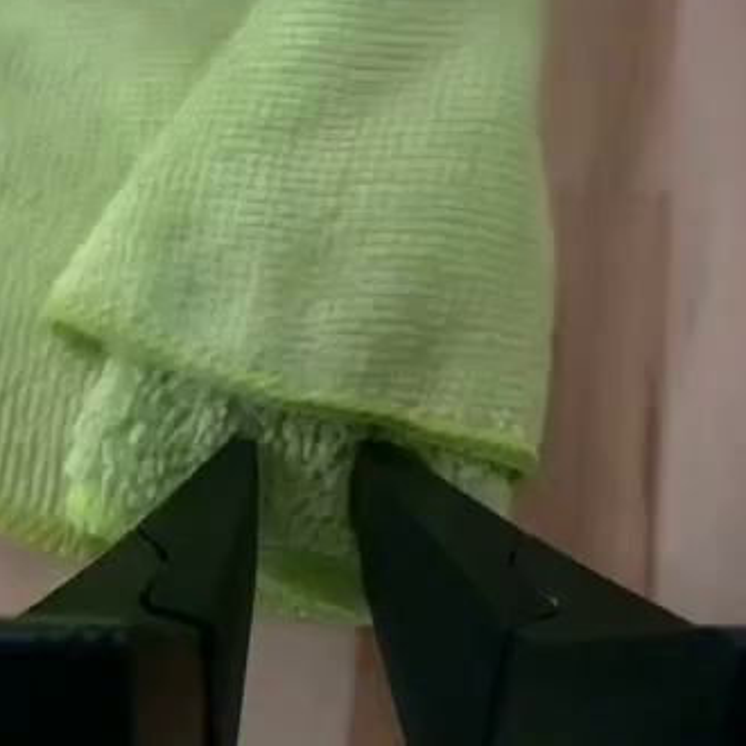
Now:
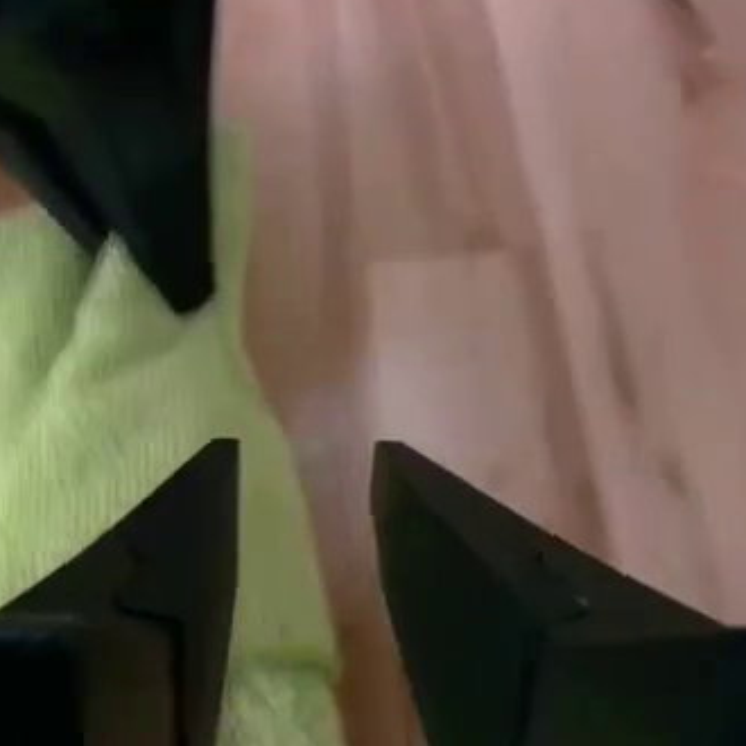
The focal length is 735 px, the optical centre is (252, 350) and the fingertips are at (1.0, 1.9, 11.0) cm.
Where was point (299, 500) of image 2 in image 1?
[547, 232]
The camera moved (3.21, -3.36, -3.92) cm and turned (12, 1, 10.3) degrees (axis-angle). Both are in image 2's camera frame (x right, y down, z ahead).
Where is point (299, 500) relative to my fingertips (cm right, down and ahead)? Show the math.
Same point in image 1: (547, 232)
Lens distortion: small
Corrected for the turn = (547, 232) rotated by (-12, -1, -10.3) degrees = (515, 338)
Disparity in x = 515 − 299 = 216 px
Pixels from centre = 515 − 252 = 263 px
Depth = (focal length × move right − pixels from centre × move ahead) / disparity = (735 × 3.21 − 263 × (-3.92)) / 216 = (2359.35 − (-1030.96)) / 216 = 3390.31 / 216 = 15.7 cm
Right of the camera = (x − centre x) × depth / focal length = (299 − 252) × 15.7 / 735 = 1.0 cm
Down from the camera = (y − centre y) × depth / focal length = (500 − 350) × 15.7 / 735 = 3.2 cm
From the fingertips = (right, down, depth) − fingertips = (1.0, 3.2, 15.7) − (1.0, 1.9, 11.0) = (0.0, 1.3, 4.7) cm
Is that point where the fingertips would close? no
